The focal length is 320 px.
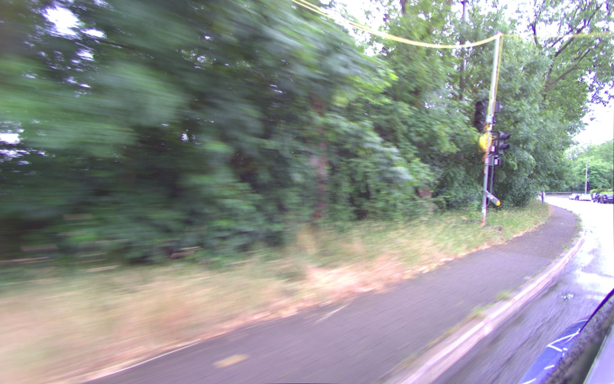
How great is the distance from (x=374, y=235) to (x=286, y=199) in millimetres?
1980

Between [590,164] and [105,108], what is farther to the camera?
[590,164]

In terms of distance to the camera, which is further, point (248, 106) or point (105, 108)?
point (248, 106)

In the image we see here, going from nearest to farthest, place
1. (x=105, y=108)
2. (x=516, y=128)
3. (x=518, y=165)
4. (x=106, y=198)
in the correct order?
(x=105, y=108) → (x=106, y=198) → (x=516, y=128) → (x=518, y=165)

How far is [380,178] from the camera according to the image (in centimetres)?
553

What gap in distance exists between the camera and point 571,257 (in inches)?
278

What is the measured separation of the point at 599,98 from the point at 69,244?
25822 millimetres

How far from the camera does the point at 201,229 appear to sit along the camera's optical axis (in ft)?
15.5

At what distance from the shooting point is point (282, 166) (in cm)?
564

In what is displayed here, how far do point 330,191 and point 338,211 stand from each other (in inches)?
26.6

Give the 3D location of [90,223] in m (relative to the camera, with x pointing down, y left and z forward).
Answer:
(0.42, 2.64, 3.94)

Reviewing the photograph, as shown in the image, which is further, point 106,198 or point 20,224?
point 20,224

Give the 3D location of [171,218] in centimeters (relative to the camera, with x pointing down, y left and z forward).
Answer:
(39, 178, 429)

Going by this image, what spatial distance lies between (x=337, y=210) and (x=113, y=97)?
19.8ft

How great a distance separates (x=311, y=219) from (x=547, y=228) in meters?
10.7

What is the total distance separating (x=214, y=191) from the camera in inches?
156

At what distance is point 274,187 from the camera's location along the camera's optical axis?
5.81 m

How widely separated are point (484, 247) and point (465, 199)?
14.5 ft

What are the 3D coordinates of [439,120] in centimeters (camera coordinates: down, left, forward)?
(-175, -367, 854)

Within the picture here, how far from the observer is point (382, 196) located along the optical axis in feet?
23.8

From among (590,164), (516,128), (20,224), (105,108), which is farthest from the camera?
(590,164)

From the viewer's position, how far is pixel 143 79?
266 cm

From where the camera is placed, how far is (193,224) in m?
4.64
